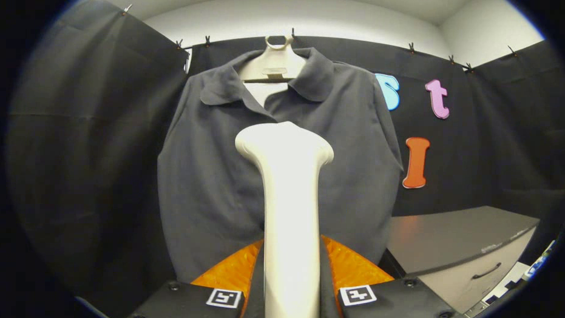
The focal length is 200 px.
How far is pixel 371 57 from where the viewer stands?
1000mm

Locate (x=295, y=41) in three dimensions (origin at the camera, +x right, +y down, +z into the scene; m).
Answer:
(0.069, -0.872, 1.075)

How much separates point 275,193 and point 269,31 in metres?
1.618

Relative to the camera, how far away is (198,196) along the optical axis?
31.5 centimetres

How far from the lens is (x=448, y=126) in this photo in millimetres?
924

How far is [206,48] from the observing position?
1.164 m

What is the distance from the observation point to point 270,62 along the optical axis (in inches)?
14.45

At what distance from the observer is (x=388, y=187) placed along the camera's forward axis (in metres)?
0.298

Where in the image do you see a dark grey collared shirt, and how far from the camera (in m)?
(215, 175), 0.321 m

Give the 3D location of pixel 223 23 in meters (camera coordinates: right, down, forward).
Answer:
(-0.558, -1.377, 1.319)

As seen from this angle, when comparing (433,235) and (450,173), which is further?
(450,173)

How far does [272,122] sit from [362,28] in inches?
64.98

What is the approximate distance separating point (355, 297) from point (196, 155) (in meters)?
0.331

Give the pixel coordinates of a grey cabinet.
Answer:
(457, 235)

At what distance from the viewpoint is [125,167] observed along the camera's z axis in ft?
2.160

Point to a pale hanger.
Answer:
[275, 63]

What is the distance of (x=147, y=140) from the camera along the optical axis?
824mm

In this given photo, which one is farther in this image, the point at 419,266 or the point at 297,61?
the point at 297,61

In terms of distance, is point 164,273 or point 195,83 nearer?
point 195,83

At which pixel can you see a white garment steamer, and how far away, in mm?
(290,223), 112 mm

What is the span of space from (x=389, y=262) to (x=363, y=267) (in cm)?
29.9
